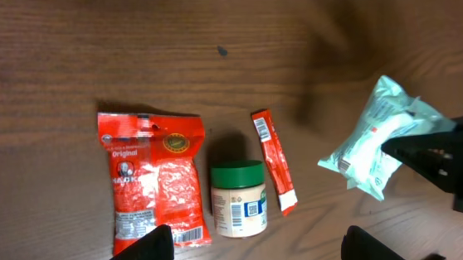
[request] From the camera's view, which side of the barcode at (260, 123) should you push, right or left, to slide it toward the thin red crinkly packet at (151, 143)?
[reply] right
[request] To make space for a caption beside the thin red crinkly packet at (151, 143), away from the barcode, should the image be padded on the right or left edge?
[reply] left
